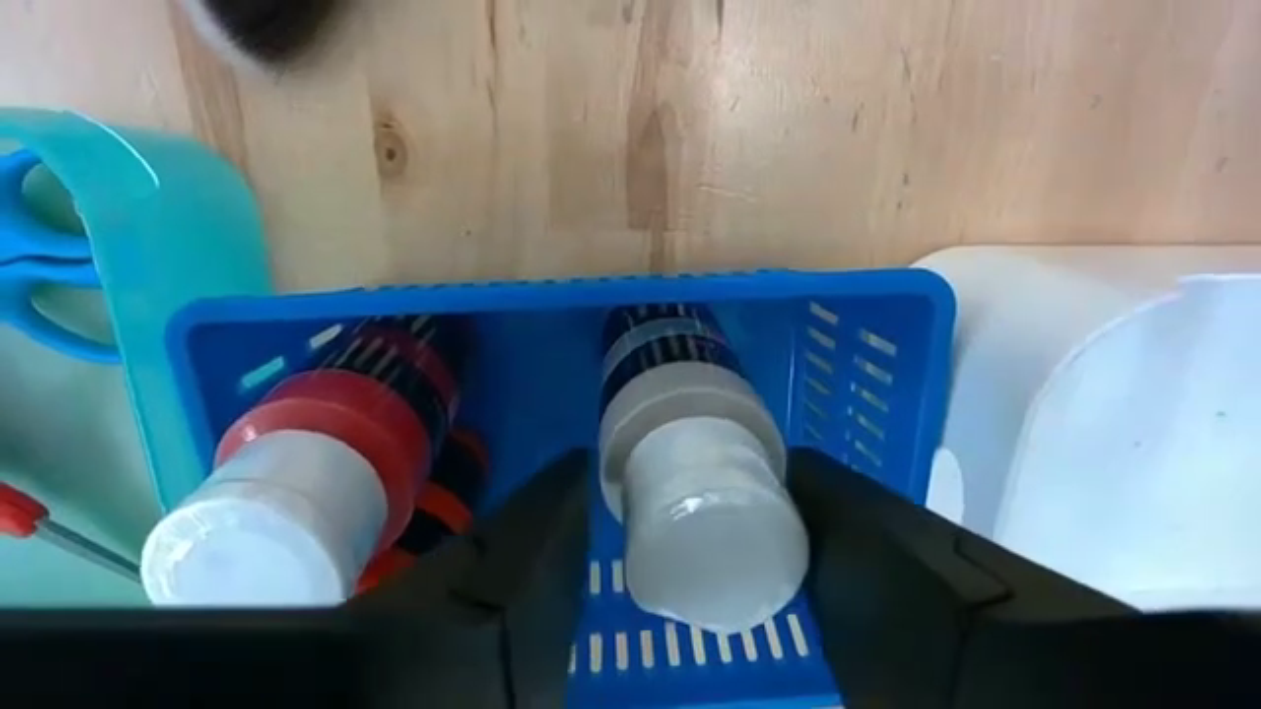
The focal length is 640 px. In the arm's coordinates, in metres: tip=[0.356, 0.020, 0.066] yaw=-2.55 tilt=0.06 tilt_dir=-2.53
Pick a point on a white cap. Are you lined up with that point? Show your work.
White cap: at (265, 542)
Where the gripper would land: (695, 471)
Offset right in the image ≈ -0.061 m
Offset up in the image ≈ 0.005 m, after correcting for the viewing angle (in raw pixels, the point is below the landing spot)
Image right, in the arm's axes = (cos(yaw), sin(yaw)) = (cos(-2.55), sin(-2.55)) = (-0.830, -0.558)
Image up, in the arm's axes = (-sin(yaw), cos(yaw)) = (0.558, -0.830)
Move = offset right × image right + offset up × image up = -0.061 × (-0.830, -0.558) + 0.005 × (0.558, -0.830) = (0.053, 0.030) m
Goal = tip + move = (0.356, 0.020) + (0.053, 0.030) = (0.409, 0.050) m
Distance to move = √(0.053² + 0.030²) = 0.061 m
Lined up (within 0.02 m)? 0.061 ≥ 0.02, so no
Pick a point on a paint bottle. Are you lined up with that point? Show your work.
Paint bottle: at (698, 501)
Where the gripper would land: (695, 471)
Offset right in the image ≈ -0.003 m
Offset up in the image ≈ 0.007 m, after correcting for the viewing angle (in raw pixels, the point is below the landing spot)
Image right, in the arm's axes = (cos(yaw), sin(yaw)) = (cos(-2.55), sin(-2.55)) = (-0.830, -0.558)
Image up, in the arm's axes = (-sin(yaw), cos(yaw)) = (0.558, -0.830)
Move = offset right × image right + offset up × image up = -0.003 × (-0.830, -0.558) + 0.007 × (0.558, -0.830) = (0.006, -0.004) m
Goal = tip + move = (0.356, 0.020) + (0.006, -0.004) = (0.362, 0.016) m
Distance to move = √(0.006² + (-0.004)²) = 0.007 m
Lined up (within 0.02 m)? 0.007 < 0.02, so yes
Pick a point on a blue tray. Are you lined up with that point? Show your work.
Blue tray: at (838, 335)
Where the gripper would land: (695, 471)
Offset right in the image ≈ 0.044 m
Offset up in the image ≈ 0.005 m
Image right, in the arm's axes = (cos(yaw), sin(yaw)) = (cos(-2.55), sin(-2.55)) = (-0.830, -0.558)
Image up, in the arm's axes = (-sin(yaw), cos(yaw)) = (0.558, -0.830)
Move = offset right × image right + offset up × image up = 0.044 × (-0.830, -0.558) + 0.005 × (0.558, -0.830) = (-0.034, -0.029) m
Goal = tip + move = (0.356, 0.020) + (-0.034, -0.029) = (0.322, -0.009) m
Distance to move = √((-0.034)² + (-0.029)²) = 0.045 m
Lined up (within 0.02 m)? 0.045 ≥ 0.02, so no
